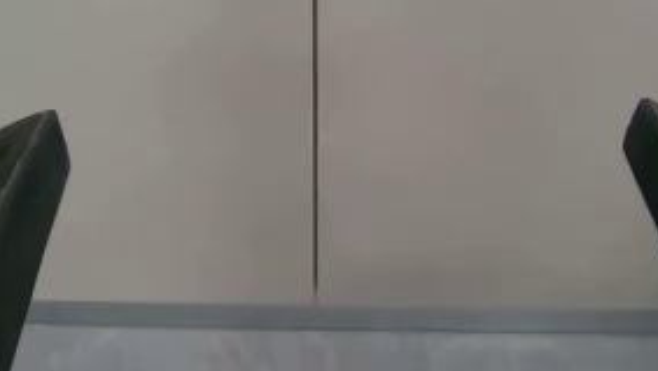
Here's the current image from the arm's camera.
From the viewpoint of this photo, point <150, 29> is 21.8 inches away.
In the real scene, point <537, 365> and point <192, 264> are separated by 15.6 inches, point to point.
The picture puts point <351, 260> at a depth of 28.5 inches.
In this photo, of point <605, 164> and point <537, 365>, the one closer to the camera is point <605, 164>.
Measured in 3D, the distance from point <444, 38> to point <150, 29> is 8.6 inches.
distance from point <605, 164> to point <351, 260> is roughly 9.6 inches
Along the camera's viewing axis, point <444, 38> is 22.0 inches out.
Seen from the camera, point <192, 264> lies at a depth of 28.7 inches.
